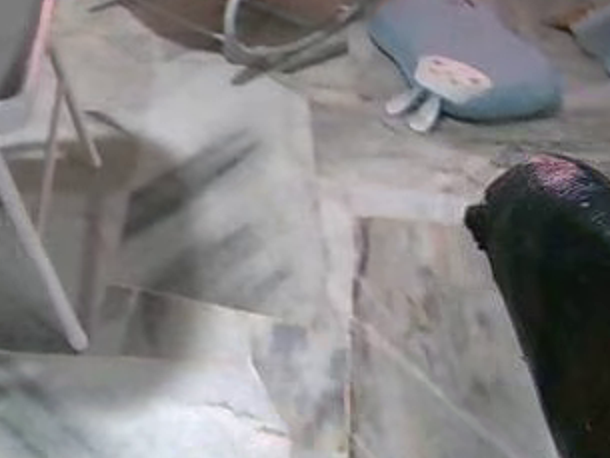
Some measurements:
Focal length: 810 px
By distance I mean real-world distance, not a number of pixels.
distance from point <421, 371> to point <253, 245> ... 12.3 in
Euclidean point <335, 455>–point <95, 397> ... 11.8 in
depth of point <341, 451> ... 40.0 in
estimated 3D distance, point <99, 141> to point <341, 451> ... 28.0 in
camera-to-point <99, 141> distance ... 56.1 in
camera-to-point <95, 397> distance ... 40.2 in
point <253, 245>/point <335, 455> farther from lens ... point <253, 245>
point <421, 371> camera distance ... 44.2 in
